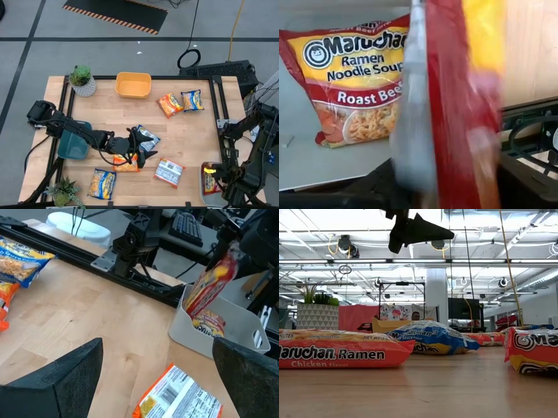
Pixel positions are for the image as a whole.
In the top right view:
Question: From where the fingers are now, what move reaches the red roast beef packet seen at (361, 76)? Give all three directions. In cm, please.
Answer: Left 6.6 centimeters, up 2.5 centimeters, forward 8.3 centimeters.

